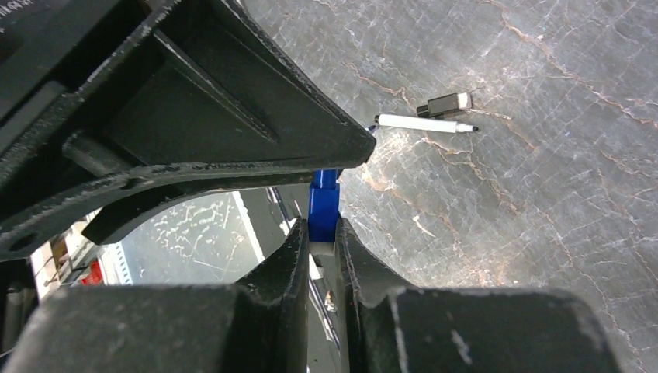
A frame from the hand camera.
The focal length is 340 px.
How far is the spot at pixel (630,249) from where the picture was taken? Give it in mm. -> About 209 mm.
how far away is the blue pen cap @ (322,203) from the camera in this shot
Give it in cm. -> About 13.8 cm.
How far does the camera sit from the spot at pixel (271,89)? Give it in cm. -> About 11.8 cm.
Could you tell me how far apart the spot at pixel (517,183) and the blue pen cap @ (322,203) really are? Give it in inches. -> About 6.9 in.
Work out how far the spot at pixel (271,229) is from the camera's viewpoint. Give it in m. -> About 0.386 m.
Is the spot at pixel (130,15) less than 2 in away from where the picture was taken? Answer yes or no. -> No.
